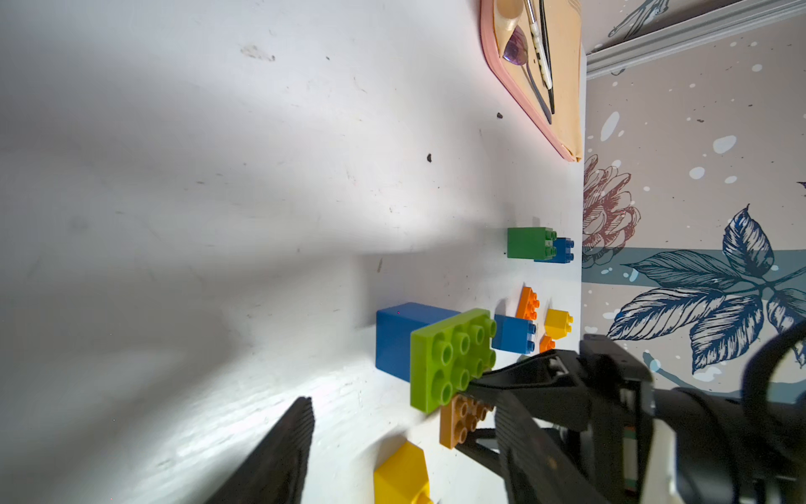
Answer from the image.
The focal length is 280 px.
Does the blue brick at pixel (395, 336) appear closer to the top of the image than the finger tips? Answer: yes
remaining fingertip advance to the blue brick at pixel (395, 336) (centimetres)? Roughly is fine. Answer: ~6 cm
